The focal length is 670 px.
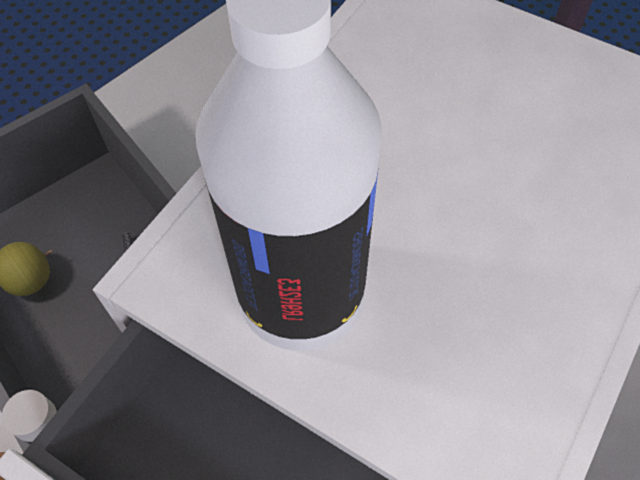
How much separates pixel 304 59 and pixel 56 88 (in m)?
1.988

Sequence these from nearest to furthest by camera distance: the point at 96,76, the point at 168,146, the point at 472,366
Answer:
the point at 472,366, the point at 168,146, the point at 96,76

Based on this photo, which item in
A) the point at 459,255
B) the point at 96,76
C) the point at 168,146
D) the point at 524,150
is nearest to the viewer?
the point at 459,255

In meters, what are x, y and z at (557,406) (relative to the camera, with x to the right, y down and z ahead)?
(0.115, 0.081, 0.326)

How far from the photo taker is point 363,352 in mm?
341

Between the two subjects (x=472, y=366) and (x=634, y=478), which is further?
(x=634, y=478)

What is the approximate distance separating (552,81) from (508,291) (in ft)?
0.517

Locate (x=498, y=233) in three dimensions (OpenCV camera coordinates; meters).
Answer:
(0.100, -0.004, 0.375)

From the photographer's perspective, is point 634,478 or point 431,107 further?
point 634,478

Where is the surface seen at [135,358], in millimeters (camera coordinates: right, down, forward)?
(-106, 68, 385)

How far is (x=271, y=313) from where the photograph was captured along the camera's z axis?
0.307 metres

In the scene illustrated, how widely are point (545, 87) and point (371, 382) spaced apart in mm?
227

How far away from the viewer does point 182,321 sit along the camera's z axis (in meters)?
0.350

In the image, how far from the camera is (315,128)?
214 mm

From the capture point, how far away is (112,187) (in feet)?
2.943

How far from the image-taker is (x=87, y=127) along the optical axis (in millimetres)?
870

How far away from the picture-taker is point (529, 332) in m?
0.345

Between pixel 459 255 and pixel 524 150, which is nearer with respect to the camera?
pixel 459 255

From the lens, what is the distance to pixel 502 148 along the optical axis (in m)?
0.405

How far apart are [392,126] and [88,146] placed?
598mm

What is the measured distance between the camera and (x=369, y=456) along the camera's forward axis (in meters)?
0.315

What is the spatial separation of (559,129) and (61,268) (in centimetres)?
64.0

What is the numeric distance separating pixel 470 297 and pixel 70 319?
0.587m
